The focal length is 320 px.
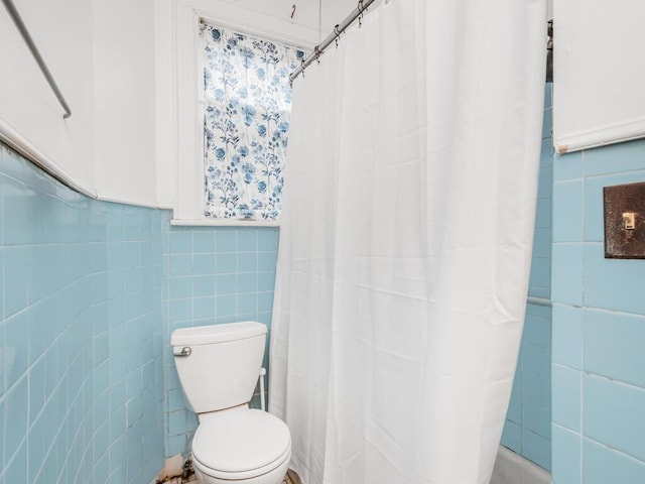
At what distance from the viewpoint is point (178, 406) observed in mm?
1607

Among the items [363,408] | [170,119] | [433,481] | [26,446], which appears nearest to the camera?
[26,446]

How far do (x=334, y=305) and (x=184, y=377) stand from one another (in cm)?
77

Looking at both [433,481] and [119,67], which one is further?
[119,67]

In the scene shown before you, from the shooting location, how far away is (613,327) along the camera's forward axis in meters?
0.54

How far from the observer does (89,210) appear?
1055 millimetres

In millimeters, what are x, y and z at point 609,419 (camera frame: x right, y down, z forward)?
(484, 300, 548)

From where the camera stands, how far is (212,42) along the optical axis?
1692 millimetres

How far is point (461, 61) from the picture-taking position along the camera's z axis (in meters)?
0.76

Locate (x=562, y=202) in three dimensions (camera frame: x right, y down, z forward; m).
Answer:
(0.45, -0.07, 0.61)

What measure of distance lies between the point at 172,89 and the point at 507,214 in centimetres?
158

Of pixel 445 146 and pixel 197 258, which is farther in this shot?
pixel 197 258

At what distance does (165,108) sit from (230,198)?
52cm

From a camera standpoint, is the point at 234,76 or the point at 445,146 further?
the point at 234,76

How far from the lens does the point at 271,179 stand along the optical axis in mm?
1856

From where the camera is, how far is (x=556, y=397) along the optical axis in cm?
62

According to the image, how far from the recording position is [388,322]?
1.01 m

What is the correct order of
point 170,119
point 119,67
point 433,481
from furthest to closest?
point 170,119, point 119,67, point 433,481

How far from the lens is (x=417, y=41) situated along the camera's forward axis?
88cm

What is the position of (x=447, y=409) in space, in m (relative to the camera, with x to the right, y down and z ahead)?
(0.29, 0.39, 0.75)

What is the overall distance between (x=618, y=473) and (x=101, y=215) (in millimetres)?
1505

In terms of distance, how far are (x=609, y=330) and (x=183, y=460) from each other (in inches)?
72.6

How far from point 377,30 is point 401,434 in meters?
1.24
